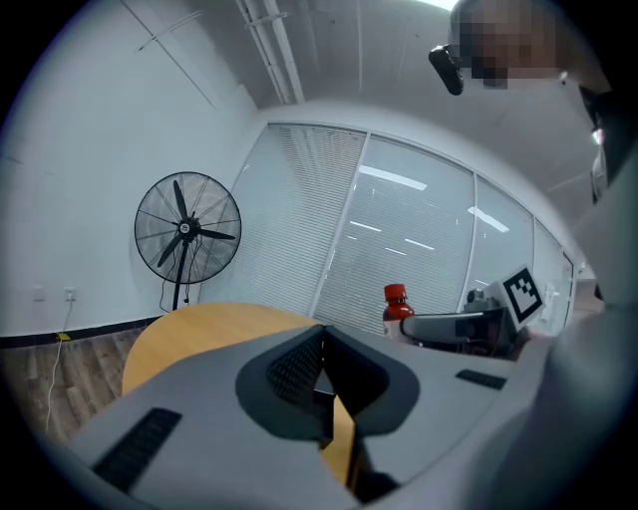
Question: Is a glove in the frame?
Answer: no

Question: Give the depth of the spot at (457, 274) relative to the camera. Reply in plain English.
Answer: Its depth is about 37.0 inches.

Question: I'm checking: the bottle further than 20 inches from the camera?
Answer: no

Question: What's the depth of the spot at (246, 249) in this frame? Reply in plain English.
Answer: Roughly 46.1 inches.

